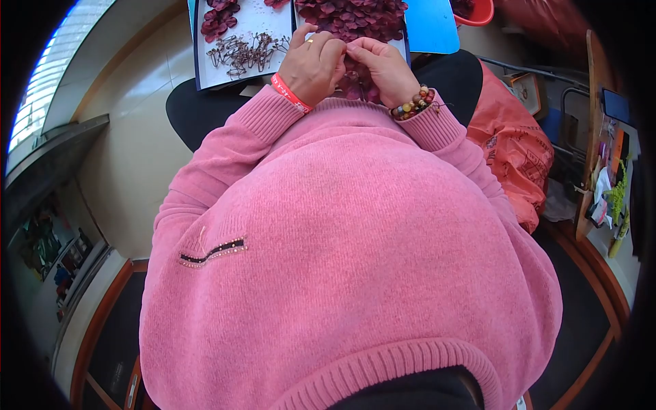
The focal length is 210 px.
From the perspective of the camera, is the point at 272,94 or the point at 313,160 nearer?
the point at 313,160

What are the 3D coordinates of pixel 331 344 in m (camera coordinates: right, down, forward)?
(0.003, 0.075, 0.098)

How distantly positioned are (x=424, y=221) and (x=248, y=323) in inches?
5.02

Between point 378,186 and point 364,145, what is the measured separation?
4.9cm

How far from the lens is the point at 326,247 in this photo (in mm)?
125

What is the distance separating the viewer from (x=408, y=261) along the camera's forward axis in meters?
0.12

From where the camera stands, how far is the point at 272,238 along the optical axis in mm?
123

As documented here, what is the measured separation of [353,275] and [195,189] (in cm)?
22.0

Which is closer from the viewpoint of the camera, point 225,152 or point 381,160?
point 381,160

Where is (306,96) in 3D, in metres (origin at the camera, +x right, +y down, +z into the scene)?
(-0.024, -0.134, 0.225)

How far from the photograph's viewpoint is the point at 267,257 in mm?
119

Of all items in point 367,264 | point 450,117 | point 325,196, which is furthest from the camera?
point 450,117

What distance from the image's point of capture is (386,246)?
118 mm

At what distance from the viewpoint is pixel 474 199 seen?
13.6cm

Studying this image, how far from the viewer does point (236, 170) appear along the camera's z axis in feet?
0.80

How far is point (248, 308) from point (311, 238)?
0.191 feet

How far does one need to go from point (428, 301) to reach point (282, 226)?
0.10 m

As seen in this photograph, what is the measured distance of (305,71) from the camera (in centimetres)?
19.3

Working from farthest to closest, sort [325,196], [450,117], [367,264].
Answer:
[450,117], [325,196], [367,264]

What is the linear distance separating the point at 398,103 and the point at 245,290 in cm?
25.2

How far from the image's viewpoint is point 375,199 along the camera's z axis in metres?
0.14

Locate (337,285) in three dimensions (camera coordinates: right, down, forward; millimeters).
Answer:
(7, 43, 110)

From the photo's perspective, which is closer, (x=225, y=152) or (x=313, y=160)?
(x=313, y=160)
